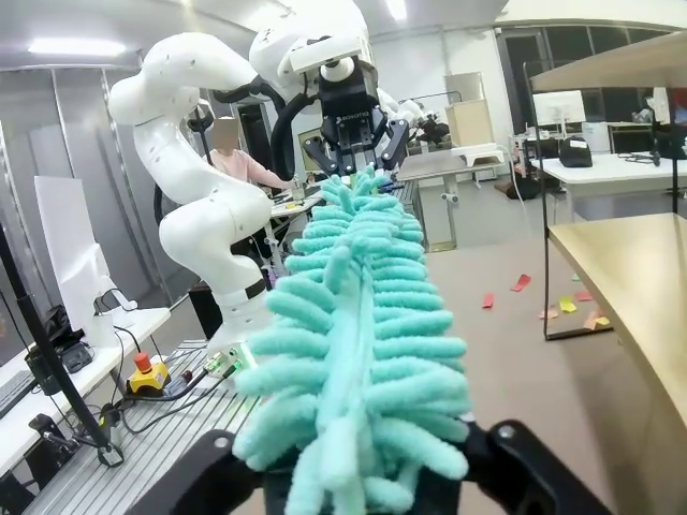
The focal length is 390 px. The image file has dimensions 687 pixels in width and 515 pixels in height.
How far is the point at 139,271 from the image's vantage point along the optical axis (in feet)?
11.627

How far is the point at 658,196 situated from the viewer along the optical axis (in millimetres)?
3115

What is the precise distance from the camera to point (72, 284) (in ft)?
2.389

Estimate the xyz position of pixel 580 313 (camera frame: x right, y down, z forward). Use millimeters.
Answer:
(361, 69, 514)

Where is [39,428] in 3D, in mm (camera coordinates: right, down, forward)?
(-614, 322, 550)

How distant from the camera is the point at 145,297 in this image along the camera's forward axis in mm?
3633

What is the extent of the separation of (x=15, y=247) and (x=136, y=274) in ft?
4.766

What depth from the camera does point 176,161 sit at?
2.274 ft

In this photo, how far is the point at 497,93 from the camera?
503.4 centimetres

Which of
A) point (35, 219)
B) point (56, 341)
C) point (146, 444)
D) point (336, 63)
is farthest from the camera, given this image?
point (35, 219)

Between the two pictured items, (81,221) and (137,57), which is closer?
(81,221)

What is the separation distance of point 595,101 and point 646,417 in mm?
7005

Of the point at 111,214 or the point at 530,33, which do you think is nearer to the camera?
the point at 111,214

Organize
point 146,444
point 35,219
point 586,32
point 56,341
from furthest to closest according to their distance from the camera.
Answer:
point 586,32 → point 35,219 → point 56,341 → point 146,444

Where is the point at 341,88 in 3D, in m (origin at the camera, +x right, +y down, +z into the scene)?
(-0.003, -0.208, 0.412)

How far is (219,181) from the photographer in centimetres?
73.5

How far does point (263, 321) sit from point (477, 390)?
491 millimetres

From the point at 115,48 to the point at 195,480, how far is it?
378.9cm

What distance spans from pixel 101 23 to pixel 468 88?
464.5 centimetres

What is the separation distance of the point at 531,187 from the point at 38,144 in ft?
16.992

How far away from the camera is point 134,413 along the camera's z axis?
75.1 cm

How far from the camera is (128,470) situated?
58.0cm

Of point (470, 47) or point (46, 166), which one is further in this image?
point (470, 47)
